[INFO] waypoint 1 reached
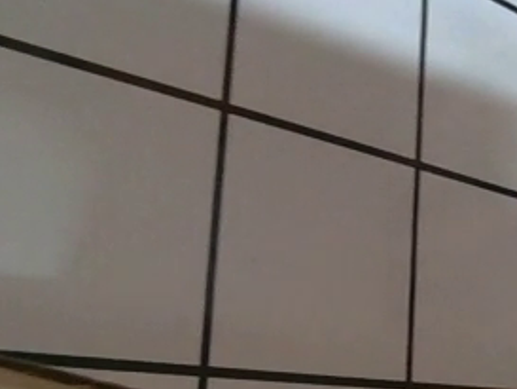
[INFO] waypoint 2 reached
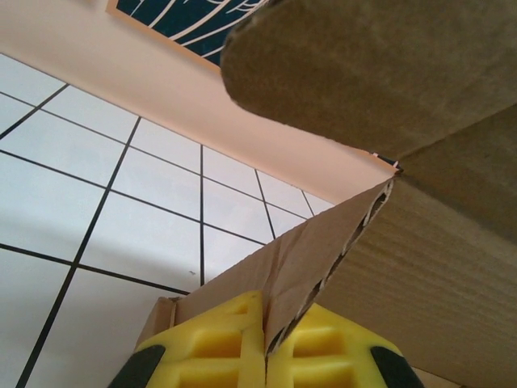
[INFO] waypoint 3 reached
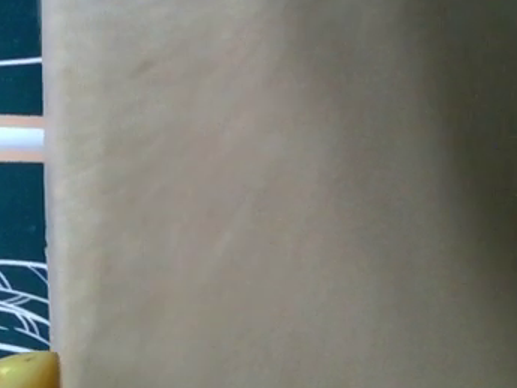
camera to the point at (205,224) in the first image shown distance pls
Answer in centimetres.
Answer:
28.0 centimetres
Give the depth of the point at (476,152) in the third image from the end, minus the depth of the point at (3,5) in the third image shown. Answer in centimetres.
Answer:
-16.5 centimetres
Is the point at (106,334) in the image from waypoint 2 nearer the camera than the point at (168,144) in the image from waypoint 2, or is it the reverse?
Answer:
the point at (106,334) in the image from waypoint 2
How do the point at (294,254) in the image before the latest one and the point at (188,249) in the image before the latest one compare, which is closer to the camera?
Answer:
the point at (294,254) in the image before the latest one
